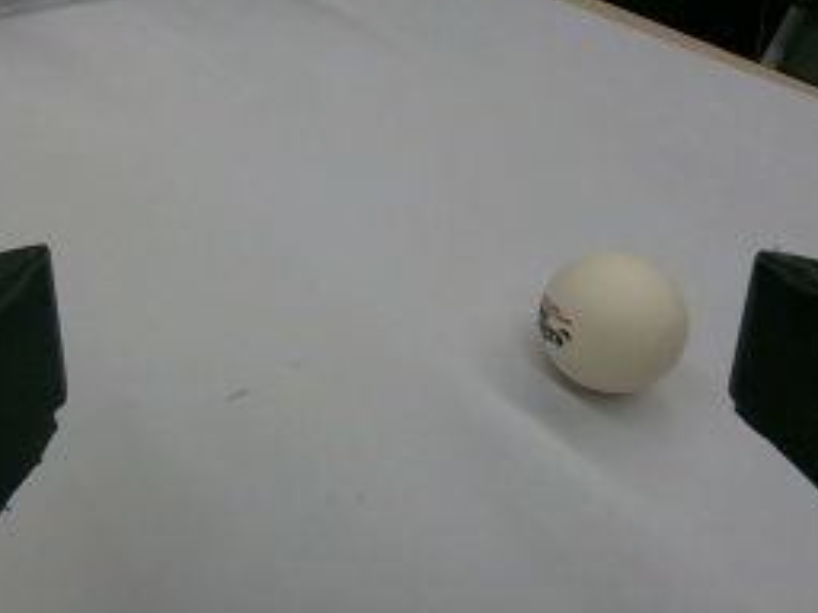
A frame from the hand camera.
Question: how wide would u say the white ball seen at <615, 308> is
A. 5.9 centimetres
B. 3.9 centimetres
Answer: B. 3.9 centimetres

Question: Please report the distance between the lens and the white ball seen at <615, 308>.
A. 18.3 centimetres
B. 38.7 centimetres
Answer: A. 18.3 centimetres

